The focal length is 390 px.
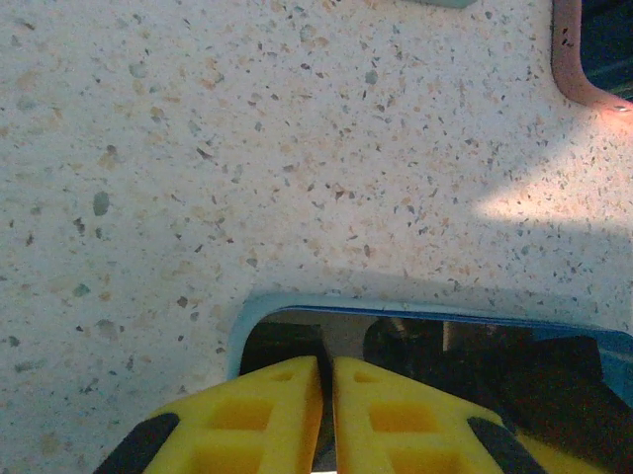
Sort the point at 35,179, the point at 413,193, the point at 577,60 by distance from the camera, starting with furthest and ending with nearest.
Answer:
the point at 577,60 → the point at 413,193 → the point at 35,179

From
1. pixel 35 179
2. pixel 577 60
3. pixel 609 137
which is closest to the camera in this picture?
pixel 35 179

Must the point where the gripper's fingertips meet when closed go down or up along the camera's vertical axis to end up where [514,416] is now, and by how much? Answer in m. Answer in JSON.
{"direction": "down", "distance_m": 0.023}

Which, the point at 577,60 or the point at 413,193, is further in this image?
the point at 577,60

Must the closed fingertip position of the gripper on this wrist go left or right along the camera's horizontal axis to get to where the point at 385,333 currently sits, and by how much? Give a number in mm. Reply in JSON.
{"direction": "right", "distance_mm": 18}

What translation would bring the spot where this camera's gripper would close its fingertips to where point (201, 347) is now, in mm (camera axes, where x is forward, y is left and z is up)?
(1, 30, 7)

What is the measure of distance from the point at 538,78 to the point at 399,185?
85 mm

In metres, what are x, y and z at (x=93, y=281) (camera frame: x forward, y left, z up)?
(0.086, 0.050, -0.010)

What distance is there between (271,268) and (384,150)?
0.051 meters

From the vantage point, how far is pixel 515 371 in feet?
0.407

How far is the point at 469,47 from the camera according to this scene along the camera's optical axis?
0.138 metres

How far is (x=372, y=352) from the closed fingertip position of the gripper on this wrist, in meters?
0.020

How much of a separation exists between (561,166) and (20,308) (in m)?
0.184

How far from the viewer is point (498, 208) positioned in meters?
0.139

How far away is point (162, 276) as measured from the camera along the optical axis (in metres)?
0.092

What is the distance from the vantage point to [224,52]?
10.1cm

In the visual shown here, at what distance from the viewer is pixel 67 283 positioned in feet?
0.275

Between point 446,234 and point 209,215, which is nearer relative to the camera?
point 209,215

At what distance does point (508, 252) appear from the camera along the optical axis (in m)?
0.140

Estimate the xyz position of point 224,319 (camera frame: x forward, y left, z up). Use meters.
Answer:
(0.097, 0.023, -0.021)

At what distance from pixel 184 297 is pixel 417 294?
0.231ft

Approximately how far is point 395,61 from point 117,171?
0.090 meters

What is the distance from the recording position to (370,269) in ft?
0.379

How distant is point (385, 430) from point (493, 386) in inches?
2.63

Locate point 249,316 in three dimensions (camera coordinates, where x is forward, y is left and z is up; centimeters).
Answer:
(9.7, 1.7, -2.0)

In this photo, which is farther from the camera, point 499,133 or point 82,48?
point 499,133

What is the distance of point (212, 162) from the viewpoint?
9.8 cm
